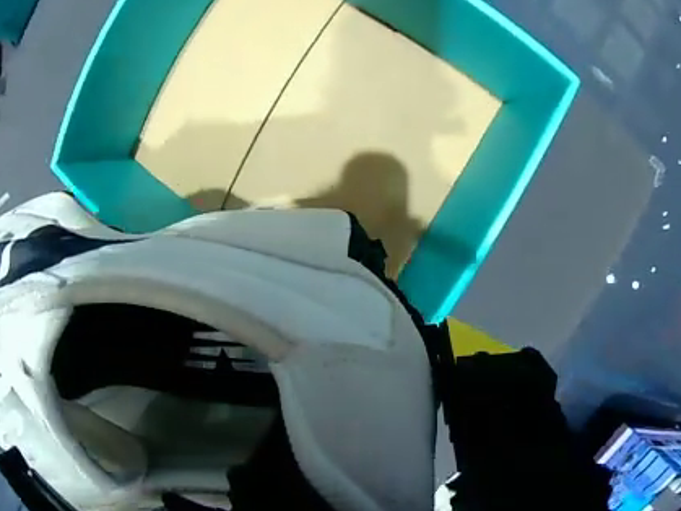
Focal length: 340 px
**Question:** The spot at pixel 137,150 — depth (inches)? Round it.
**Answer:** 14in

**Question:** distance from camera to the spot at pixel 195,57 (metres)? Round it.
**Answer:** 0.32m

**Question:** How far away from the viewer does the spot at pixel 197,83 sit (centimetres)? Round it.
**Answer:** 33cm

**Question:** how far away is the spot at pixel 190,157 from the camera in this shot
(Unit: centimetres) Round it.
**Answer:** 36cm

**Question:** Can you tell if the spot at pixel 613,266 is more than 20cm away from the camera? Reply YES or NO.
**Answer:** YES

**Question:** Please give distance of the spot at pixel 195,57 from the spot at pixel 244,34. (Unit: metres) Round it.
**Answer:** 0.06m

